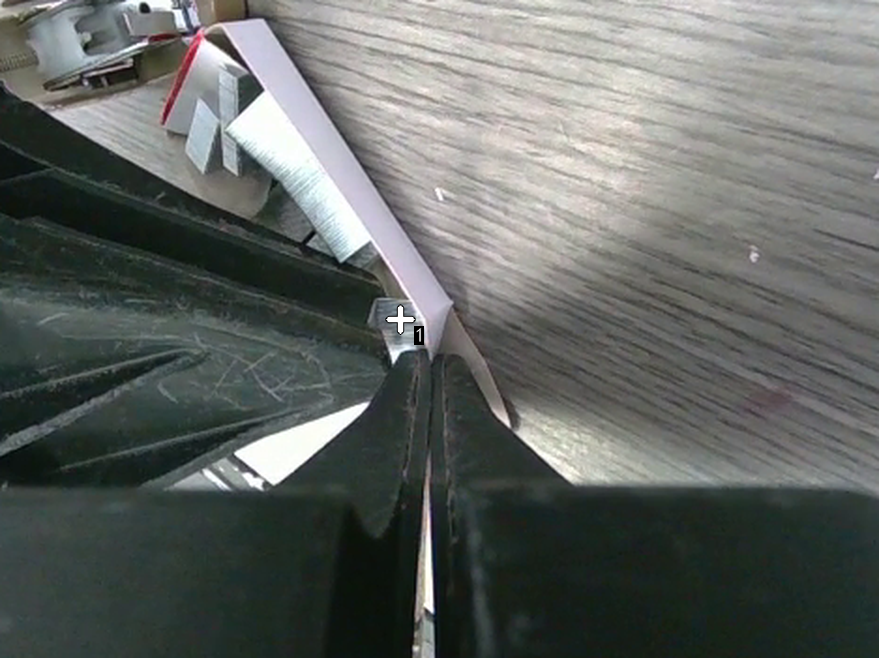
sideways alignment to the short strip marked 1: 0.006 meters to the left
